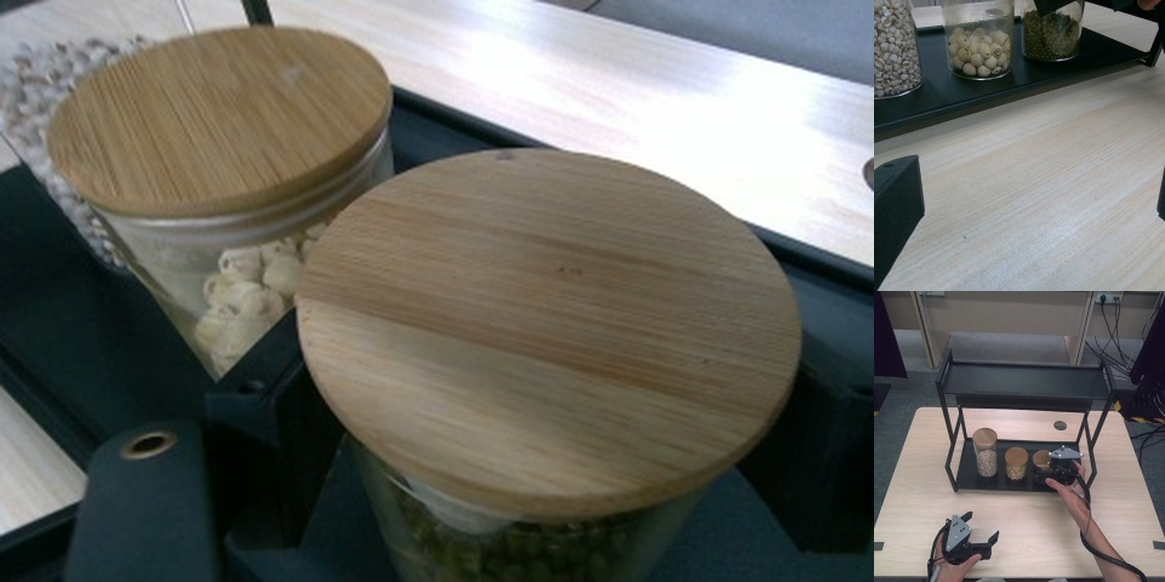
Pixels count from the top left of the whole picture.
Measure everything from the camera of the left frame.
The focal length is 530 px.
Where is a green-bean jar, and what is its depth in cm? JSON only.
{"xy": [538, 364], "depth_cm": 6.8}
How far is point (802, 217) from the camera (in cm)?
29.8
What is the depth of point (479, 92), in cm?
38.3
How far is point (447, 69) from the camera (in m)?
0.41
